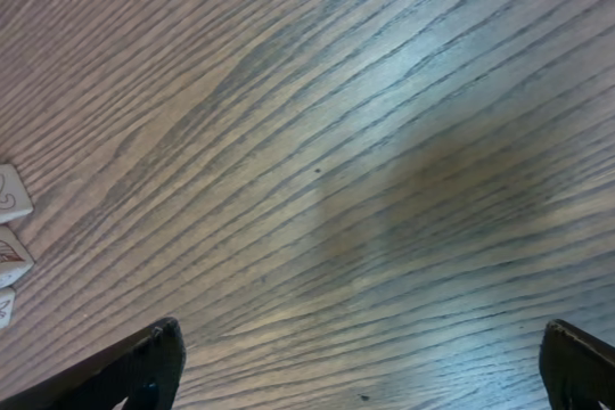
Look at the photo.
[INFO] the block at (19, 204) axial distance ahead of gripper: 5 inches
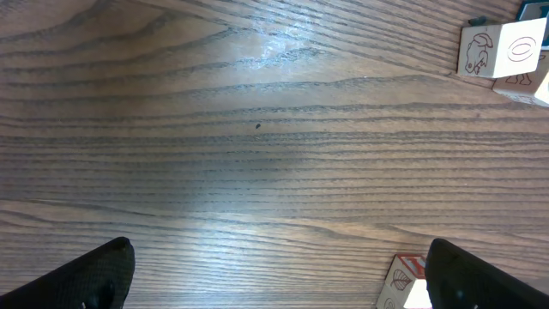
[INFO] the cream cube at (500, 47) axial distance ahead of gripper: 4 inches
